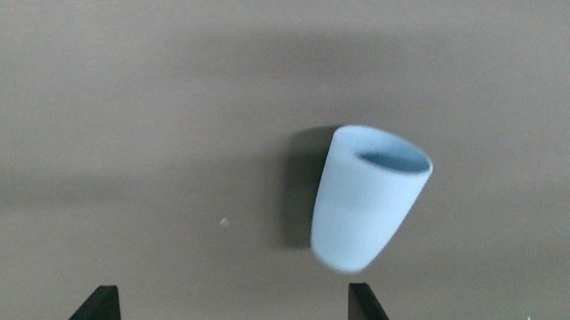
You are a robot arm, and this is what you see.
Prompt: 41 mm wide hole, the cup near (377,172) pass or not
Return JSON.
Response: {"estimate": false}

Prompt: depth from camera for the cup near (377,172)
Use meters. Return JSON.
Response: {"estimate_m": 0.28}

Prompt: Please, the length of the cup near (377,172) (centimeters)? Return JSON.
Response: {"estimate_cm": 13}

